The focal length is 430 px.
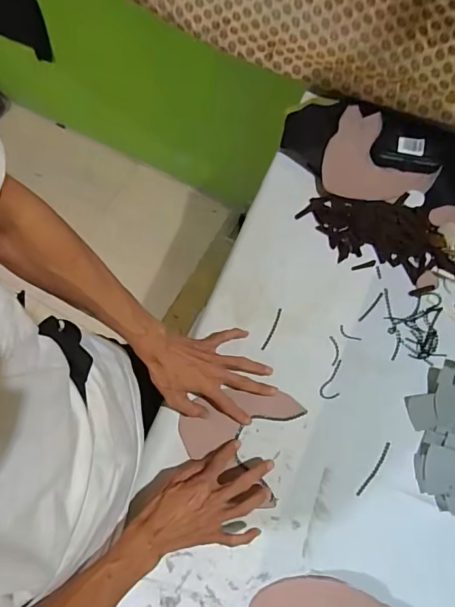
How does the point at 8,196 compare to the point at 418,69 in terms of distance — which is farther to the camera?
the point at 418,69

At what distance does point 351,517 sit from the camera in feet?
1.861

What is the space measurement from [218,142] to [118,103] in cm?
42.3

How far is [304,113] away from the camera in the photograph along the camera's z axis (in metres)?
0.765

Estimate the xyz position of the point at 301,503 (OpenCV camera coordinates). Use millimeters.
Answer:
(104, 283, 577)

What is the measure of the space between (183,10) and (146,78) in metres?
0.903

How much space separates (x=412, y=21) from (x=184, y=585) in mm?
912

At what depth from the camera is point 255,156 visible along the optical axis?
5.755 ft

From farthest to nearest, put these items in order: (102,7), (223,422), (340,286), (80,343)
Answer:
(102,7) → (340,286) → (223,422) → (80,343)

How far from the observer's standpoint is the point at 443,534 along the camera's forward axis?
1.808ft

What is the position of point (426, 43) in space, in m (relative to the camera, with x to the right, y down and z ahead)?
(0.327, -0.422, 0.726)

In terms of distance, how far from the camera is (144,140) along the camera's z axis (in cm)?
185.2

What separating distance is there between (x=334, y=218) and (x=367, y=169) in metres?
0.102

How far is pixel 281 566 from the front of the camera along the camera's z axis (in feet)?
1.808

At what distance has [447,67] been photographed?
0.735 m

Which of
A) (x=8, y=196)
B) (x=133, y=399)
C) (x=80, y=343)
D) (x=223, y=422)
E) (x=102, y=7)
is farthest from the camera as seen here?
(x=102, y=7)

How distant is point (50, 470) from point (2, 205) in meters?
0.228

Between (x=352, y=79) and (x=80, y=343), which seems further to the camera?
(x=352, y=79)

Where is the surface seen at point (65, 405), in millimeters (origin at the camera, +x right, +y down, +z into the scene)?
(-134, 86, 350)

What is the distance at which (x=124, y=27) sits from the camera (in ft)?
4.894

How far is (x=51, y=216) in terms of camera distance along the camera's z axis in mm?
412

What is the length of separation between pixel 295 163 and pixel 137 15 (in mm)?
1019

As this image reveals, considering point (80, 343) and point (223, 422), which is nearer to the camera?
point (80, 343)
